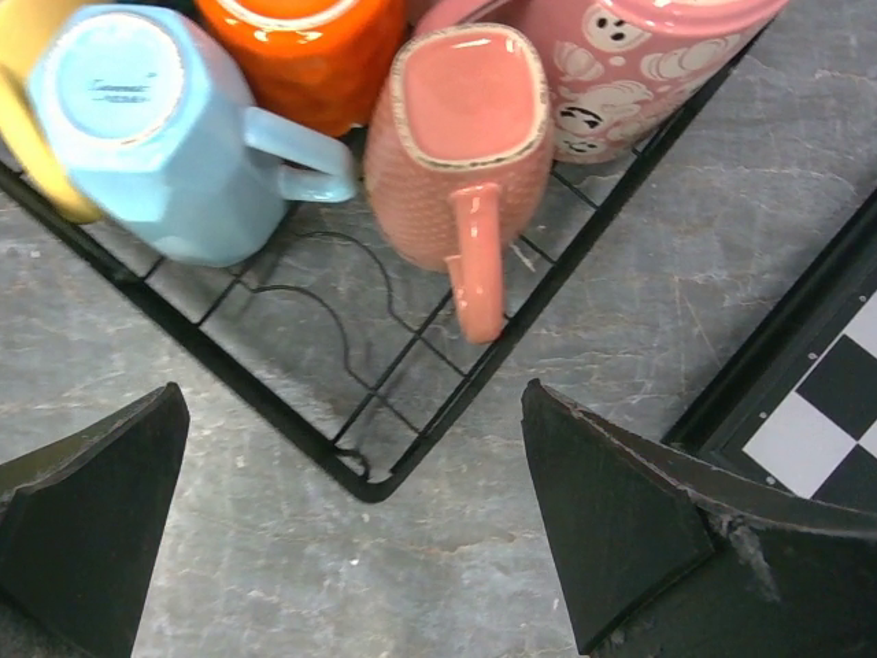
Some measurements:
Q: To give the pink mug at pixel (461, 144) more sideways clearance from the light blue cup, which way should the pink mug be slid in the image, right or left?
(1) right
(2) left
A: 1
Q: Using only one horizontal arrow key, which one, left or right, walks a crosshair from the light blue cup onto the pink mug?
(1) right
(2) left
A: 1
